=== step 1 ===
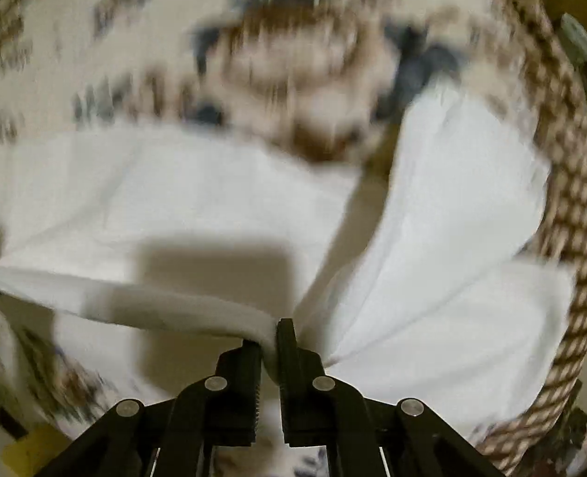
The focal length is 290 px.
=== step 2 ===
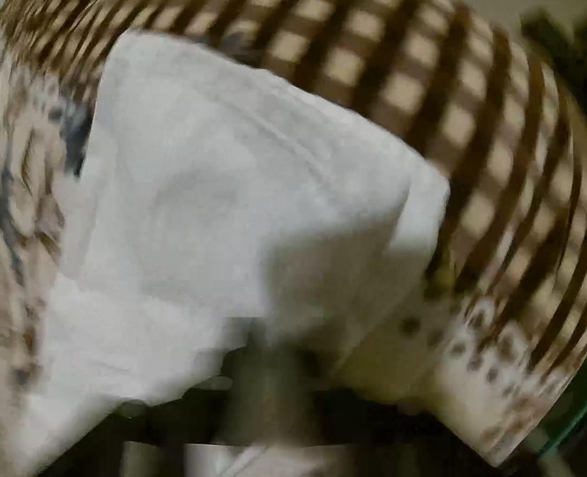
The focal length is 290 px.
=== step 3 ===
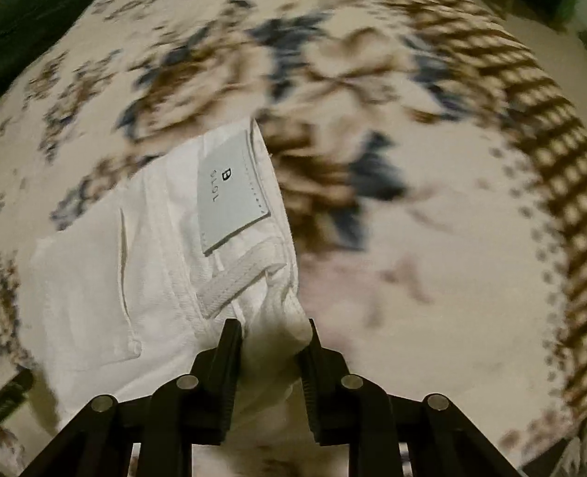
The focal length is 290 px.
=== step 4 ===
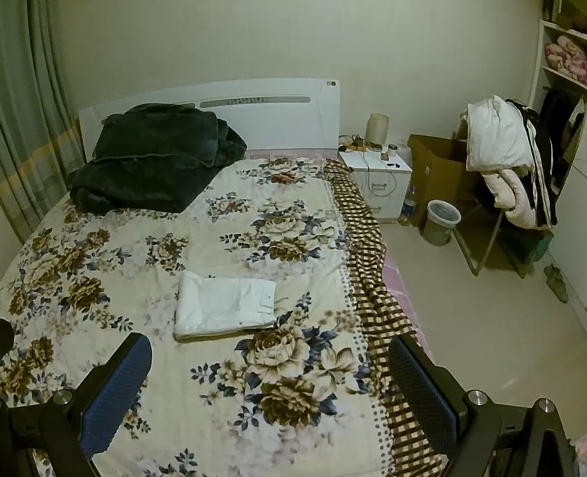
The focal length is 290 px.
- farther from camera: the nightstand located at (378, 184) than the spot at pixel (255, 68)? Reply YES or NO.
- YES
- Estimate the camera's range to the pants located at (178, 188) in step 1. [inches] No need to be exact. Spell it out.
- six inches
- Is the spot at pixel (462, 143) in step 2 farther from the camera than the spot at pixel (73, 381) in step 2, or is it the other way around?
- the spot at pixel (73, 381) in step 2
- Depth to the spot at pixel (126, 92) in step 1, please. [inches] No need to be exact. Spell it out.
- seven inches
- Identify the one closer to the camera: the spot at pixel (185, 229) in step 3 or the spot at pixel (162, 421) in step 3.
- the spot at pixel (162, 421) in step 3
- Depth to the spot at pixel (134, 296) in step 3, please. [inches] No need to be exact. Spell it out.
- seven inches
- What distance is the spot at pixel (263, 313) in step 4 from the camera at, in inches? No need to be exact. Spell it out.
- thirty-five inches
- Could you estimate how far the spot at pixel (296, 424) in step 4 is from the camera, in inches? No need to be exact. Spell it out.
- twenty-five inches
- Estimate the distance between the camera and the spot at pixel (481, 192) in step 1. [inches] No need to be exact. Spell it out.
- six inches
